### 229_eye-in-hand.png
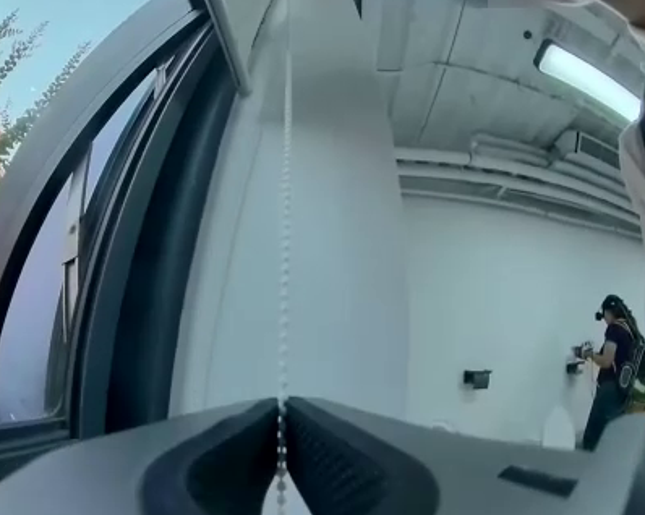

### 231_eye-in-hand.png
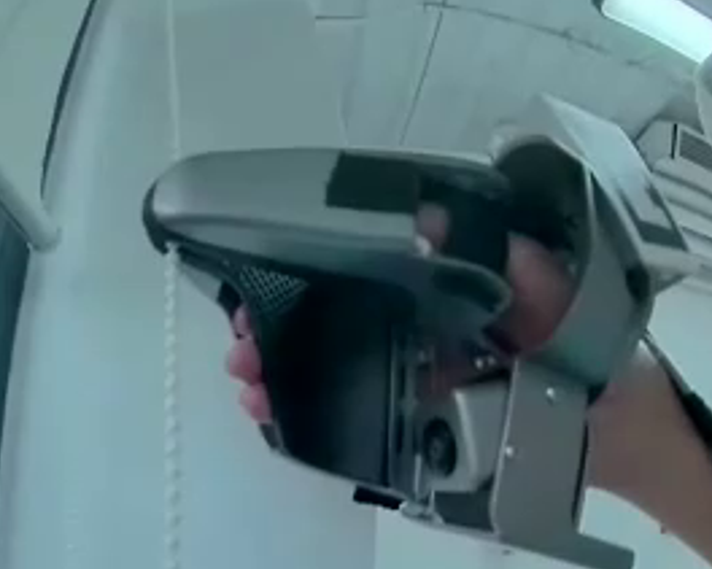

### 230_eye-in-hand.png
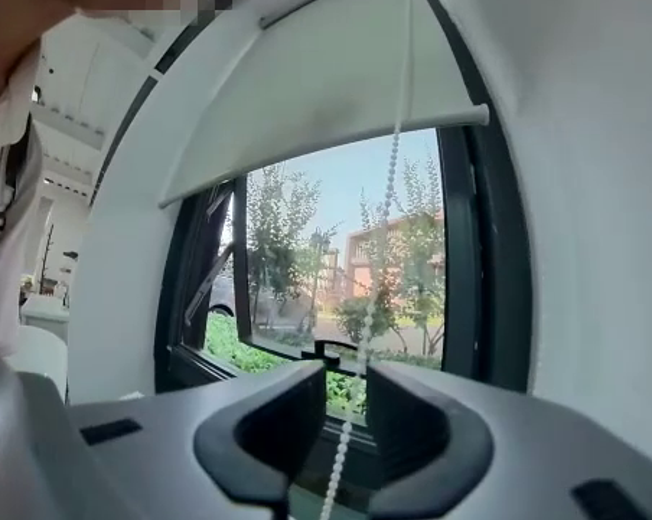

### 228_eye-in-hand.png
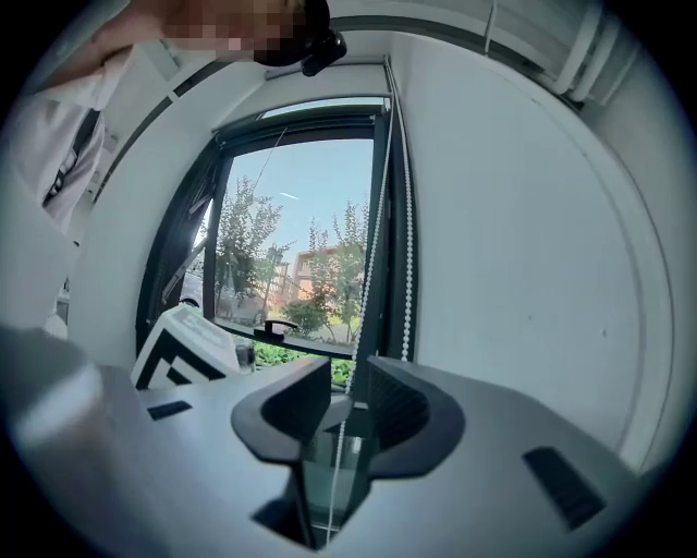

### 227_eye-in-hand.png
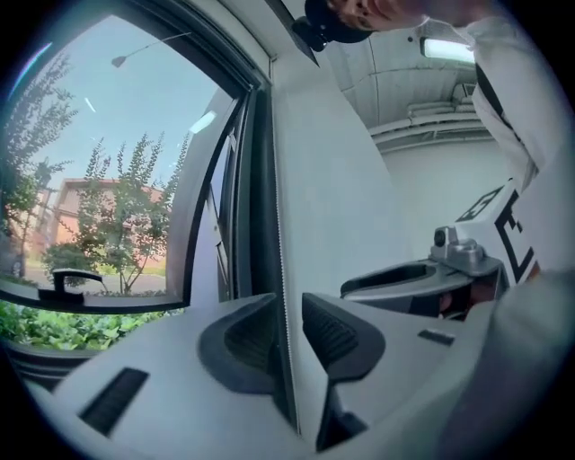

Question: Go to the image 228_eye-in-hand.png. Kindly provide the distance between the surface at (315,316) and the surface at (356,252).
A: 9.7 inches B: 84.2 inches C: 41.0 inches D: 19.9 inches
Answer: A

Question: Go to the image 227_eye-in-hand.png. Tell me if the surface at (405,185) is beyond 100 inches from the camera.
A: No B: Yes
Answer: A

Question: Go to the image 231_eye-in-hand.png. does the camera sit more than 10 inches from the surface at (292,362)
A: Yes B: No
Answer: B

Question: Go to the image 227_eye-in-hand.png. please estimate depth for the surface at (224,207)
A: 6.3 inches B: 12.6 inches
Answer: B

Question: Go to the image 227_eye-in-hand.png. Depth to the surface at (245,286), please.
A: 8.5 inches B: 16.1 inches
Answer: A

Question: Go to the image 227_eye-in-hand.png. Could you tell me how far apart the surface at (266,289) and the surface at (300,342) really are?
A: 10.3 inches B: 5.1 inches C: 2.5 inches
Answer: B

